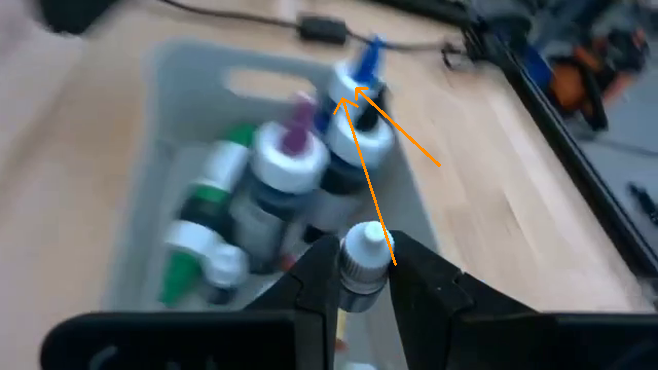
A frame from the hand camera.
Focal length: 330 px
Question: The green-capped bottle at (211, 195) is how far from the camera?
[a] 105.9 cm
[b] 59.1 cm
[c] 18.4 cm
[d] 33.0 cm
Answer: [c] 18.4 cm

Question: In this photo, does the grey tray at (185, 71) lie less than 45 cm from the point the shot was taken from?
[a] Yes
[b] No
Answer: [a] Yes

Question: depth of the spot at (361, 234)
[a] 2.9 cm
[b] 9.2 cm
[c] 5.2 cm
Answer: [b] 9.2 cm

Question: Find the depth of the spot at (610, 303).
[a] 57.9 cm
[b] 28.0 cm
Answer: [b] 28.0 cm

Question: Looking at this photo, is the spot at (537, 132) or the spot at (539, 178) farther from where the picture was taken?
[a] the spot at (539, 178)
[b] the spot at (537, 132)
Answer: [b] the spot at (537, 132)

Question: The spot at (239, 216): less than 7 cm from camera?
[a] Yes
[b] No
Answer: [b] No

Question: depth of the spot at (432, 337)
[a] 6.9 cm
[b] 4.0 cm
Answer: [a] 6.9 cm

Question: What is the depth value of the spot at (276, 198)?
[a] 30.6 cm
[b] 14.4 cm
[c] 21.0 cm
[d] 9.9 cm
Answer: [b] 14.4 cm

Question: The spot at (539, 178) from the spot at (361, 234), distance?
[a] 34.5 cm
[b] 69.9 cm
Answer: [a] 34.5 cm

